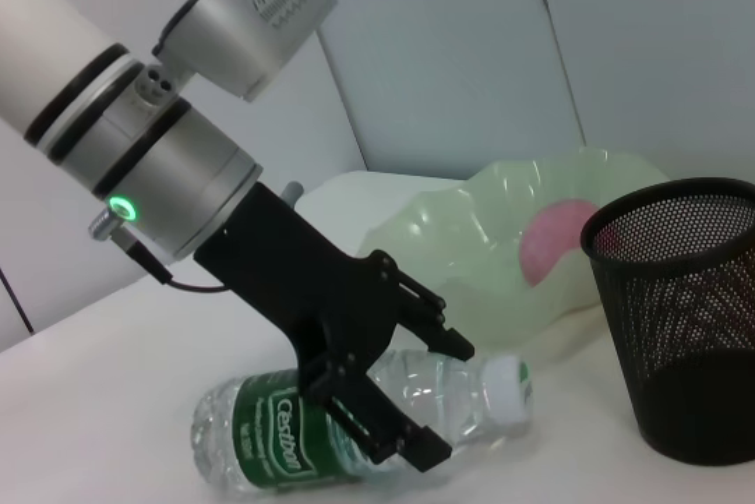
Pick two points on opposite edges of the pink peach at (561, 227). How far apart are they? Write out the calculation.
True span: about 6.1 cm
Edge pixels: (521, 264), (590, 201)
Span in the image = sqrt((590 - 521)^2 + (264 - 201)^2) = 93 px
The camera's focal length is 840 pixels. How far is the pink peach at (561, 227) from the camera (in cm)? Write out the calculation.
Depth = focal length * true span / span in the image = 840 * 6.1 / 93 = 55.1 cm
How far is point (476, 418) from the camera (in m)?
0.428
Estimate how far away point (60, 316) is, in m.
0.856
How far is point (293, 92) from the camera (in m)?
0.972
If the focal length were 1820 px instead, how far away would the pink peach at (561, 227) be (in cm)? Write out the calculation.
Depth = focal length * true span / span in the image = 1820 * 6.1 / 93 = 119.4 cm
